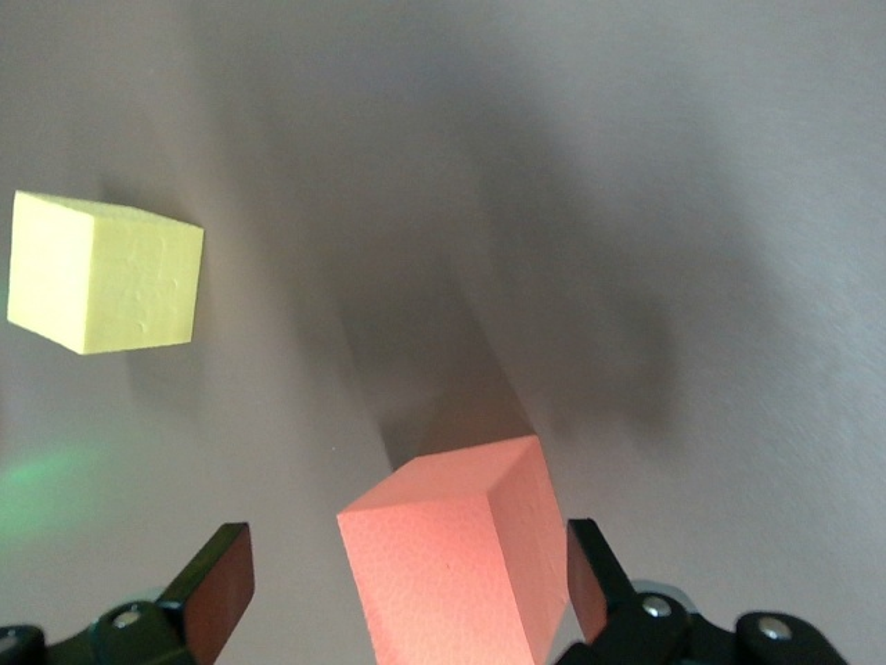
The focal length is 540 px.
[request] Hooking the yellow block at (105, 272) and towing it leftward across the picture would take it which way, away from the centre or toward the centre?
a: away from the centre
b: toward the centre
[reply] a
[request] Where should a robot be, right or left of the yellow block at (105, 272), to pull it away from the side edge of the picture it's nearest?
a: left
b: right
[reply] b
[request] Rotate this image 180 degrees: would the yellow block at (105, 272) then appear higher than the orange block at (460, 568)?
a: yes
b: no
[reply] b
